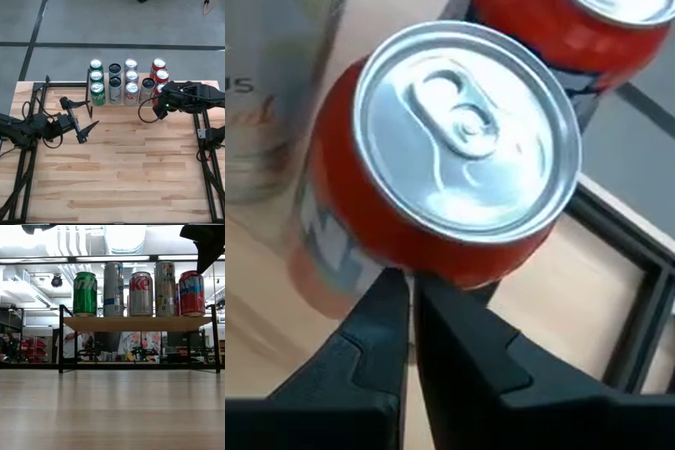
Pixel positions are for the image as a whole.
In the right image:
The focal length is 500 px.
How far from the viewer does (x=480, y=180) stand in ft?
0.37

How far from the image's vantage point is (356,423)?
34mm

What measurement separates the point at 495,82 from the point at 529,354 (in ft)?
0.23

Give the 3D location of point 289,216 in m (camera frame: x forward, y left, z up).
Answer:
(0.213, 0.070, 0.004)

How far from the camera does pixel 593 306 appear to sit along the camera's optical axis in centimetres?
43.5

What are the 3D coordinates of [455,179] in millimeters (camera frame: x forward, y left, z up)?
(110, -1, 10)

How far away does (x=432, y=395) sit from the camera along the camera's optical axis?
0.293 feet

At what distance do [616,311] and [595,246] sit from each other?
0.183ft

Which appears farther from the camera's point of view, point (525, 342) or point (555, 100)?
point (555, 100)

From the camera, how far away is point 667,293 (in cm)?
44.2

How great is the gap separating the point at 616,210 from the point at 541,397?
418 millimetres

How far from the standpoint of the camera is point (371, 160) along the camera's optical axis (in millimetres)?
104

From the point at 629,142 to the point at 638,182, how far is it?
5.21 inches

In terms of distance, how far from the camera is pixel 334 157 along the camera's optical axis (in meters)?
0.11

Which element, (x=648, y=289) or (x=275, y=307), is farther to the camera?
(x=648, y=289)

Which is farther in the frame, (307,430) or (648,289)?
(648,289)

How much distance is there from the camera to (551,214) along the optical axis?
115mm
